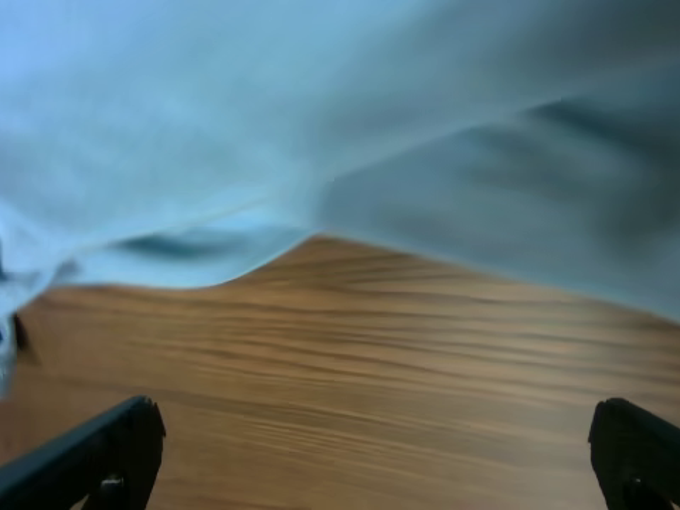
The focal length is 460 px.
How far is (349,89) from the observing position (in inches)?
5.09

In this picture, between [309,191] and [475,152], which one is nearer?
[475,152]

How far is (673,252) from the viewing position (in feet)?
0.372

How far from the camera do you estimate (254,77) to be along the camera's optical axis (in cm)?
14.0

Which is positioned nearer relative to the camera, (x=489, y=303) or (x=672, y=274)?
(x=672, y=274)

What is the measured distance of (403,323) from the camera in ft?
0.546

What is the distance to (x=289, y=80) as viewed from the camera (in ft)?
0.445

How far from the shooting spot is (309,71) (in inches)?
5.18

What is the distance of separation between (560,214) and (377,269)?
0.204ft

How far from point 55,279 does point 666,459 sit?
0.876ft

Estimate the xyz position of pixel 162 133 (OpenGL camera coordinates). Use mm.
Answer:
(-63, 43, -168)

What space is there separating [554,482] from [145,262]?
195 mm

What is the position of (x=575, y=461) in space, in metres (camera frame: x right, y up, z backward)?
(0.089, -0.078, -0.166)

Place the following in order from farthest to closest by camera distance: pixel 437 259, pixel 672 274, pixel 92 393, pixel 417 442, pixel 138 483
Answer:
pixel 92 393, pixel 417 442, pixel 437 259, pixel 672 274, pixel 138 483

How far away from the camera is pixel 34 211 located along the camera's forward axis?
225 mm

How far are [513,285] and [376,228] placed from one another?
1.84 inches

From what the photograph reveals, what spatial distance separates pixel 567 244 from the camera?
0.125 m

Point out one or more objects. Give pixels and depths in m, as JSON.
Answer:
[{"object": "shirt", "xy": [350, 115], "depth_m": 0.133}]
